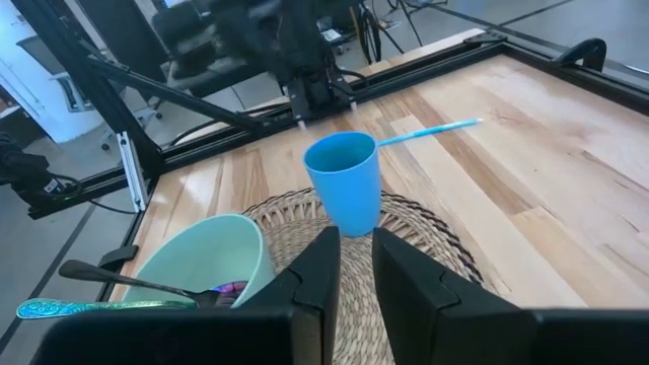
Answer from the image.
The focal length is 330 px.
Prompt: Give the two-axis move, ignoring depth, that centers the gripper on the spoon at pixel x=77, y=270. Use inches.
Response: Left by 10.4 in, down by 5.6 in.

Prompt: how far do my fingers have to go to hit the shimmering teal handle at pixel x=37, y=308, each way
Use inches.
Response: Left by 10.5 in, down by 5.9 in, forward by 5.3 in.

Prompt: Please estimate the fingertips' distance from the cup at pixel x=341, y=158. Use inches.
Response: 10.7 in.

Prompt: How far must the jaws travel forward to reach the level of the spoon at pixel x=77, y=270 in inches?
Response: 7.1 in.

